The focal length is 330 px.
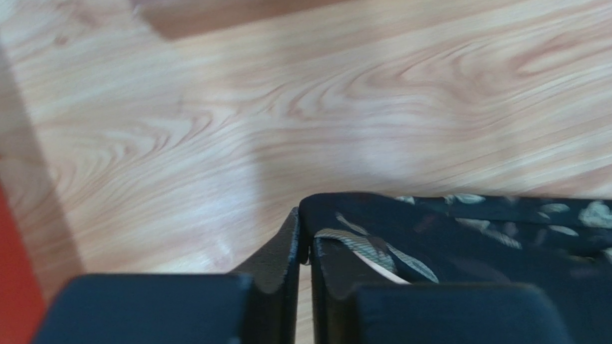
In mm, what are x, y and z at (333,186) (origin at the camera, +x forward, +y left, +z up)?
(219, -18, -10)

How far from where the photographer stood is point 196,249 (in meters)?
0.21

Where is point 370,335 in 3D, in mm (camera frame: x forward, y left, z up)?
(30, -6, -15)

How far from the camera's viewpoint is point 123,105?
202 mm

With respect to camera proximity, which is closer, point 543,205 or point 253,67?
point 253,67

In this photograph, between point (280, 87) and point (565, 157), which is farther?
point (565, 157)

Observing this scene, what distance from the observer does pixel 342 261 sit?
86 mm

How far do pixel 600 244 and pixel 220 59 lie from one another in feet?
0.97

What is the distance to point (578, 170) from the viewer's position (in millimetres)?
233

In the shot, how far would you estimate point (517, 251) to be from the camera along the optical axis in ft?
0.76

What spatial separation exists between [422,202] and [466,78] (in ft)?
0.29

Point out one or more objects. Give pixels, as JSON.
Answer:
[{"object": "tie", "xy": [471, 231]}]

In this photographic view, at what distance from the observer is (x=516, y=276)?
9.06 inches

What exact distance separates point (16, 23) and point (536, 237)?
14.37 inches

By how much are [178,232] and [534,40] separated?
274 mm

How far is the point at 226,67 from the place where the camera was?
20.5 cm

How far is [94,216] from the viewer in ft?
0.68
